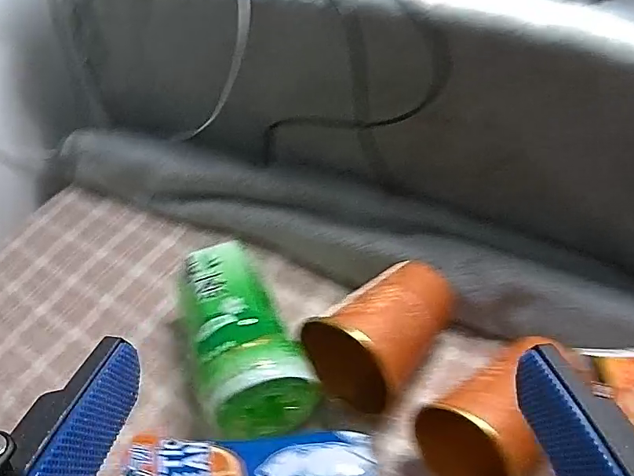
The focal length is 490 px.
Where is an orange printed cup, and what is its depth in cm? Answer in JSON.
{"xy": [353, 365], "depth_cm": 28.8}
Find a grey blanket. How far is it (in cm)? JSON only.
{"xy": [515, 283], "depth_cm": 29.7}
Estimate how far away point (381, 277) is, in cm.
29.7
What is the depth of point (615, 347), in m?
0.261
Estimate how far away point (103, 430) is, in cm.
8.9
